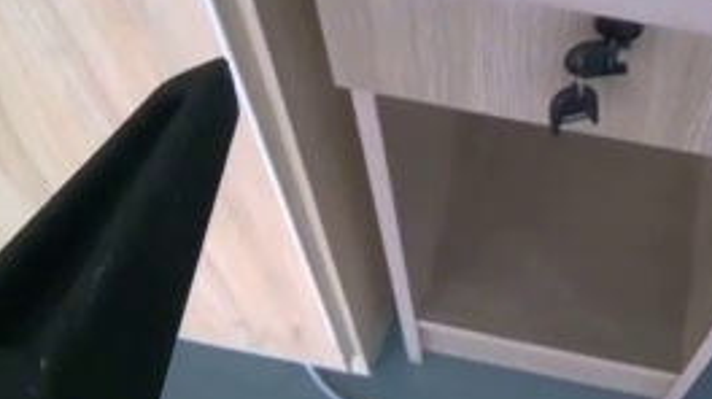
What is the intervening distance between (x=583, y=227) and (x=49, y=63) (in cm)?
54.2

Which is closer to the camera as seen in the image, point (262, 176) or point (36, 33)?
point (36, 33)

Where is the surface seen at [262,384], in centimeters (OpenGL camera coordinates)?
(-9.0, -19.0, -95.8)

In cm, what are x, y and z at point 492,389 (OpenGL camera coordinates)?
(14.5, -19.7, -92.2)

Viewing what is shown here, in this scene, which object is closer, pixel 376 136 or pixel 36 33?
pixel 36 33

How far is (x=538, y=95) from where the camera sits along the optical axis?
1.370 ft

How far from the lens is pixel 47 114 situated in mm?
526

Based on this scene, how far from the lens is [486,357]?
886 mm

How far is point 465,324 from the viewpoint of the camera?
817mm

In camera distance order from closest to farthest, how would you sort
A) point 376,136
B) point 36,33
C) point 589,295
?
point 36,33 < point 376,136 < point 589,295

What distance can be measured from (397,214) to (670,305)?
0.33 metres

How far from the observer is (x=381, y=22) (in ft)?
1.33

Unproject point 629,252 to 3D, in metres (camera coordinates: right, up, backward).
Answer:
(0.267, -0.052, -0.830)

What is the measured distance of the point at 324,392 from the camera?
94.3 cm

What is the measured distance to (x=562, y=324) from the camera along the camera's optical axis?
80.6cm

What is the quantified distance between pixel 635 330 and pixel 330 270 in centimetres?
30.4

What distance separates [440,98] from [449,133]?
337 millimetres

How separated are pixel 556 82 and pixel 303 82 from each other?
0.15 m

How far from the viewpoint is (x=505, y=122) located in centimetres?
91.4

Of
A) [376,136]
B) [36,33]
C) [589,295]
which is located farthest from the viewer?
[589,295]

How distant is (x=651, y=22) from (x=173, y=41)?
22.3 centimetres

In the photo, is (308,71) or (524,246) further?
(524,246)

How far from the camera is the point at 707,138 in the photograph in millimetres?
412
